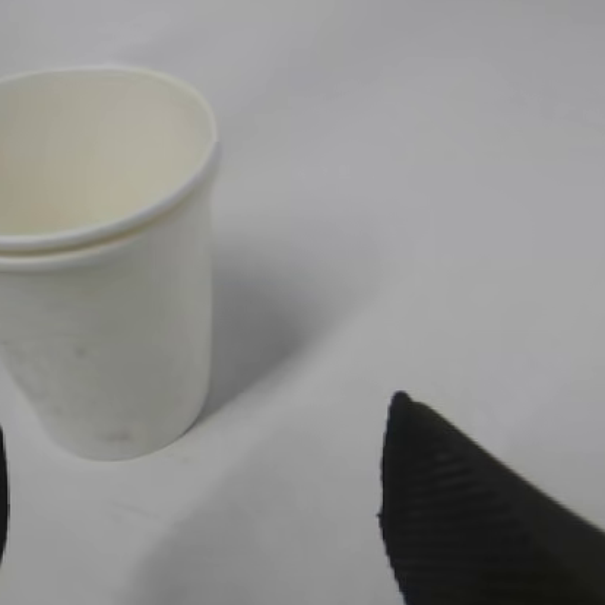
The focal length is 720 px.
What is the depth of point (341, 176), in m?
0.295
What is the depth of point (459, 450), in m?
0.100
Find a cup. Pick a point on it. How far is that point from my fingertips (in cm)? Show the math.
Where the fingertips would meet: pixel (193, 452), depth ≈ 12.1 cm
Cup: pixel (186, 420), depth ≈ 20.3 cm
Ahead = object depth - fingertip depth = 20.3 - 12.1 = 8.2 cm
Right of the fingertips ≈ -0.3 cm
Down from the fingertips ≈ 0.8 cm
Total distance = √(ahead² + right² + down²) = √(8.2² + (-0.3)² + 0.8²) = 8.2 cm
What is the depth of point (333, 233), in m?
0.268
